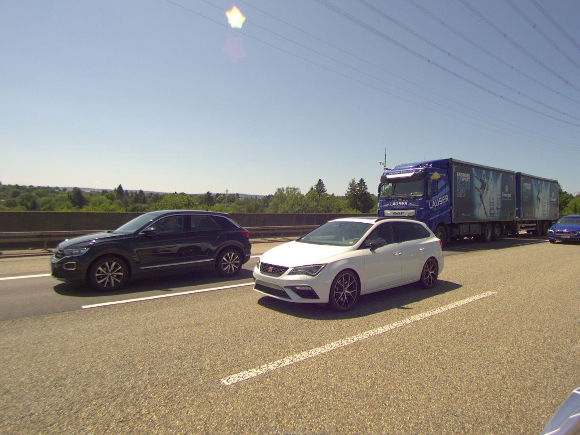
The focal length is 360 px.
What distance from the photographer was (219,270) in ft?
27.3

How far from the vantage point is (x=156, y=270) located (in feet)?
24.3

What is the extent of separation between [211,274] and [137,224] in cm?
213

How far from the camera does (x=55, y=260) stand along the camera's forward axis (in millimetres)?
6802

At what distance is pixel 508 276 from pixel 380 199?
846 centimetres

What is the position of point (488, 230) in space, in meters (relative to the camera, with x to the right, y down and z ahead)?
(10.38, 0.66, 18.67)

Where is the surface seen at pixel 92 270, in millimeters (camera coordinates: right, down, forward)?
(-3613, 933, 6671)

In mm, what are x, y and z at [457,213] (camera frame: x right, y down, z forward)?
(7715, -180, 16438)

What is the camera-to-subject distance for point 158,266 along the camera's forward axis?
7.43m

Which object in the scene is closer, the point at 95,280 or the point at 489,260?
the point at 95,280

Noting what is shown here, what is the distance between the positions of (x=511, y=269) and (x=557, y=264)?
2068mm

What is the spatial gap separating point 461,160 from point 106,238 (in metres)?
15.4

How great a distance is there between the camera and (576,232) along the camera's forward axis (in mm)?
17672

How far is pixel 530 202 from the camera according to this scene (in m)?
22.3

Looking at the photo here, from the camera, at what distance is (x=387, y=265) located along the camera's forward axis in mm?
6214

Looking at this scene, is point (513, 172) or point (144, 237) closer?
point (144, 237)

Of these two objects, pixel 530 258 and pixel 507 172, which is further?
pixel 507 172

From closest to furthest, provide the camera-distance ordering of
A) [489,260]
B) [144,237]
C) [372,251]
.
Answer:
[372,251] → [144,237] → [489,260]

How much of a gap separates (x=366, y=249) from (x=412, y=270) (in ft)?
4.56

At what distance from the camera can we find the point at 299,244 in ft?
20.6

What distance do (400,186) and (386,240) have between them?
1127cm

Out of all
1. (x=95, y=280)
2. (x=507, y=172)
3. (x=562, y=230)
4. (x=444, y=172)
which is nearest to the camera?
(x=95, y=280)

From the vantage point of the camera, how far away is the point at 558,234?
1817 cm
